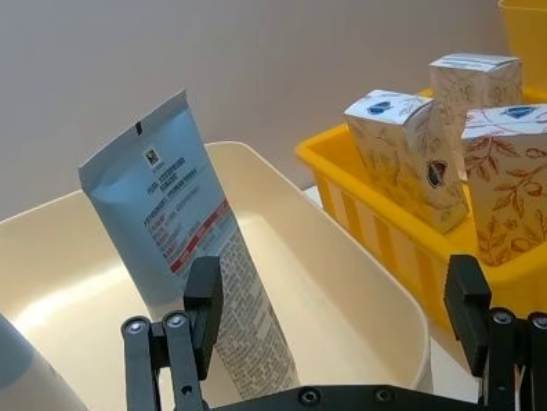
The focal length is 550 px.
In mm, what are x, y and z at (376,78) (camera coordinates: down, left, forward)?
(-123, -100, 516)

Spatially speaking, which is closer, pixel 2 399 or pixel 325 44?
pixel 2 399

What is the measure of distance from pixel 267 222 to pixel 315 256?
0.367 ft

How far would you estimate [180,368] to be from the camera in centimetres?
15.0

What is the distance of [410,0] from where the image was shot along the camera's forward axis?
0.498 metres

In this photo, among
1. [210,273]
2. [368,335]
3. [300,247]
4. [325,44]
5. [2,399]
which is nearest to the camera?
[210,273]

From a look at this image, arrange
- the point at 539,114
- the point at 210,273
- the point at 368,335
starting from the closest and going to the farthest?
the point at 210,273 < the point at 539,114 < the point at 368,335

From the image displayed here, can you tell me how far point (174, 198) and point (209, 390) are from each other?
86mm

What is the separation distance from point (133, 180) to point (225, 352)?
3.24 inches

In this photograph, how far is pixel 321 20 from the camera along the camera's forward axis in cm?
47.7

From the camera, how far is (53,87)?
43.0cm

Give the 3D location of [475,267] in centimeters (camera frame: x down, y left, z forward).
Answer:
(2.0, -6.4, 16.8)

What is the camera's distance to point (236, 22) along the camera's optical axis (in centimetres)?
45.5

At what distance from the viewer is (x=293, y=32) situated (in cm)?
47.3

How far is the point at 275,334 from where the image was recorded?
0.865 ft

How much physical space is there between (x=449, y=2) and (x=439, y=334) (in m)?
0.349

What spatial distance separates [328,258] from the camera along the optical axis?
0.330 meters

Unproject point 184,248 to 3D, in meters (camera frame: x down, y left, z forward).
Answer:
(0.017, 0.035, 0.222)

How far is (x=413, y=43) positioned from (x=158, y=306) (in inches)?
15.72

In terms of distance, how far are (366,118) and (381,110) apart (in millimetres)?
12

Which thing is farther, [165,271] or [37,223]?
[37,223]

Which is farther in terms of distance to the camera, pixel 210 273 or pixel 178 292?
pixel 178 292

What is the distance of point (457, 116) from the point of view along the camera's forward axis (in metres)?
0.415
